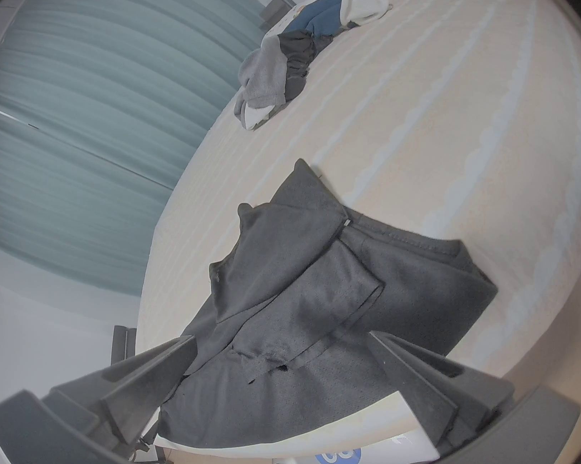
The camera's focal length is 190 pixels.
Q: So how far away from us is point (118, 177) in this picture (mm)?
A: 1228
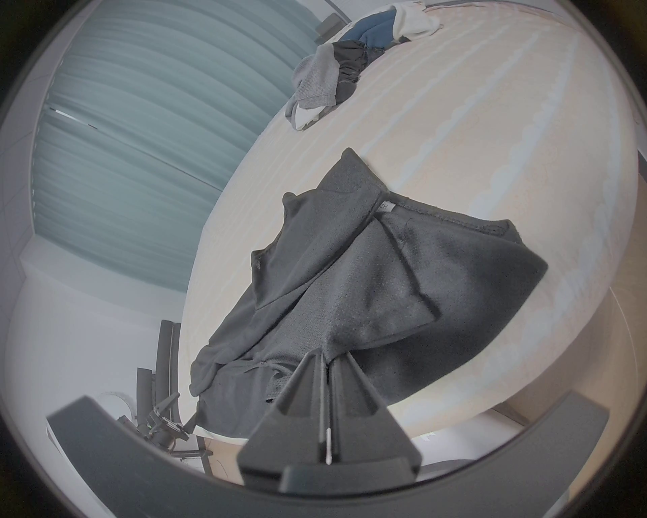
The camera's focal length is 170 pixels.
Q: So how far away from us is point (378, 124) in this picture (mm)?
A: 192
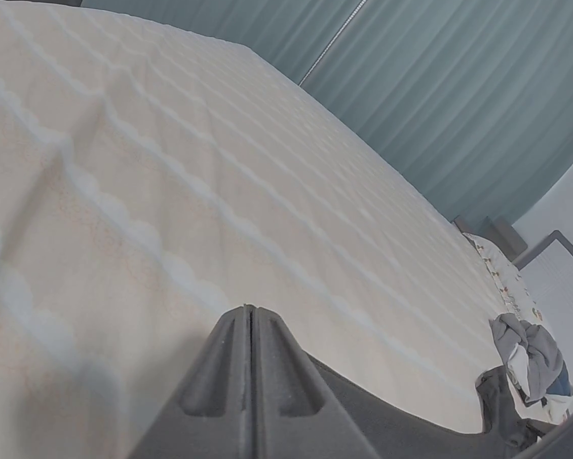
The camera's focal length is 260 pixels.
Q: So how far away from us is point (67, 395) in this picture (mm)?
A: 80
